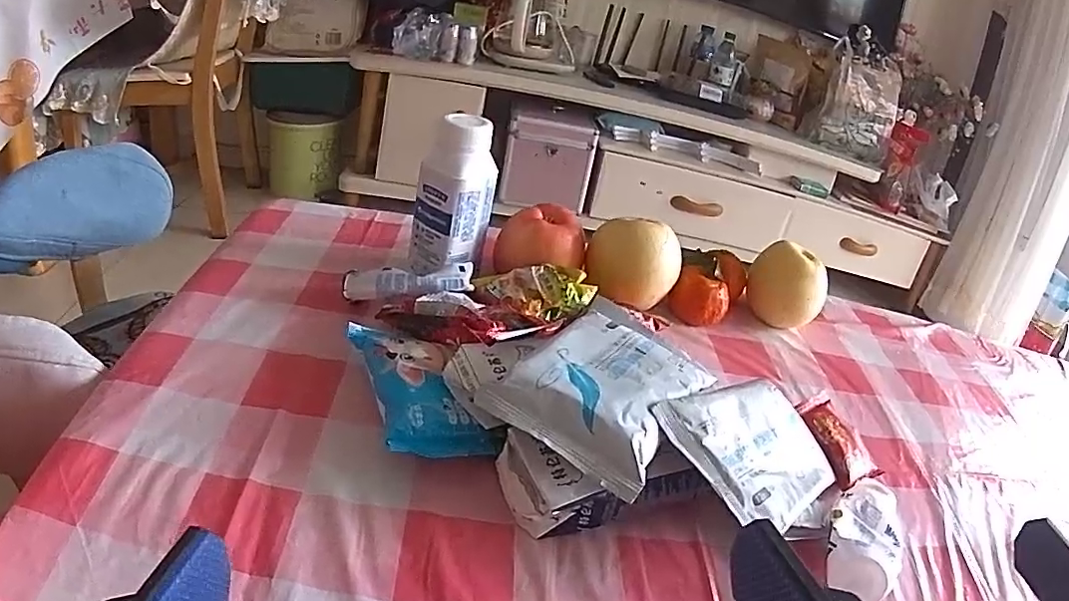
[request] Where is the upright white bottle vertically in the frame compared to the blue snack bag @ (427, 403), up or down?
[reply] Up
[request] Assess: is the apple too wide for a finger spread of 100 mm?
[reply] Nope
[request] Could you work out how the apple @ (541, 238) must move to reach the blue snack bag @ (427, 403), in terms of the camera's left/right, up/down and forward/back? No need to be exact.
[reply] Left 76 mm; down 118 mm; back 135 mm
